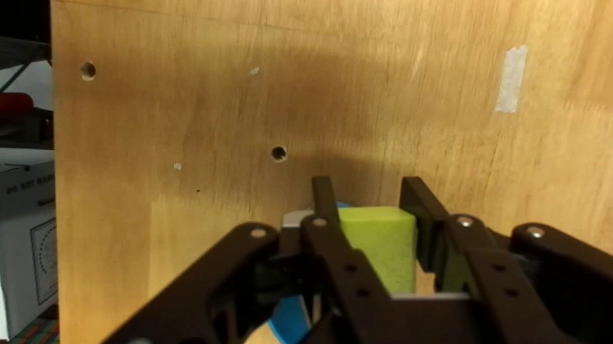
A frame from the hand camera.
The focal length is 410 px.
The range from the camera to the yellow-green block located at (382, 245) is 16 centimeters.
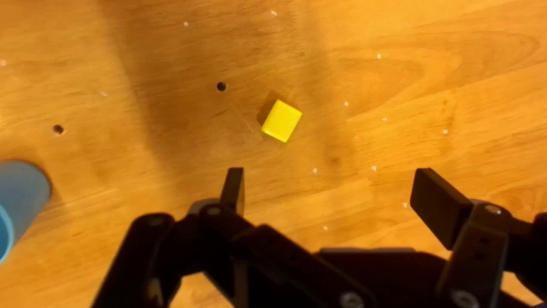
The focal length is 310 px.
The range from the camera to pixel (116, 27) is 27 centimeters.
